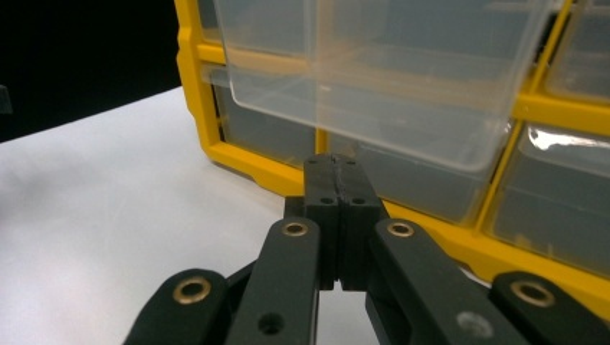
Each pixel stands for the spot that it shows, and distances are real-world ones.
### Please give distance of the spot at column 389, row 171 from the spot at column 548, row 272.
I'd say 10.9 centimeters.

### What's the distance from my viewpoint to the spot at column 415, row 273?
Its depth is about 5.9 centimeters.

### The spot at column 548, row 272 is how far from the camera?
Around 18.0 centimeters.

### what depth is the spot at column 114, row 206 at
I'd estimate 27.6 centimeters.

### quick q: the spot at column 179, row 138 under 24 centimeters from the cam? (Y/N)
N

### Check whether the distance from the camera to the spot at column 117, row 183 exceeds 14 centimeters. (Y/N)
Y

